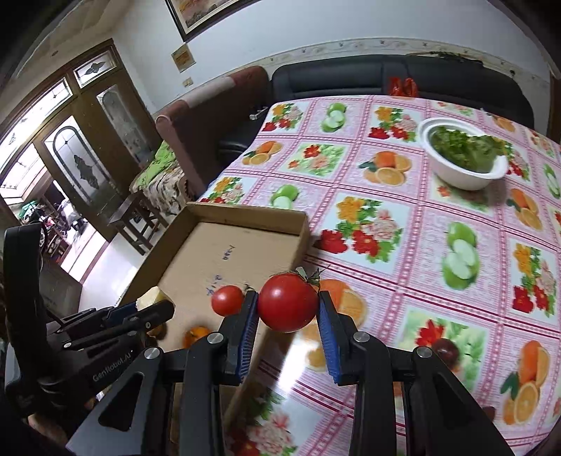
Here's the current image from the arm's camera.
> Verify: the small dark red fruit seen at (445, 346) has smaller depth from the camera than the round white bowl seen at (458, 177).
Yes.
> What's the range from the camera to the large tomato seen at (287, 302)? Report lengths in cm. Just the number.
10.5
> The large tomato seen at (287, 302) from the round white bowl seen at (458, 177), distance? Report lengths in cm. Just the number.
25.9
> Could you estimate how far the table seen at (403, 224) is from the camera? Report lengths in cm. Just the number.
22.4
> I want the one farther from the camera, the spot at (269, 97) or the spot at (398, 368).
spot at (269, 97)
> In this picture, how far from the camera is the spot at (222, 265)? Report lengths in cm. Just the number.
25.8
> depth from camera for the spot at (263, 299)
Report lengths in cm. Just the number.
11.2
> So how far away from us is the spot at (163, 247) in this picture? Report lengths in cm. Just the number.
28.3
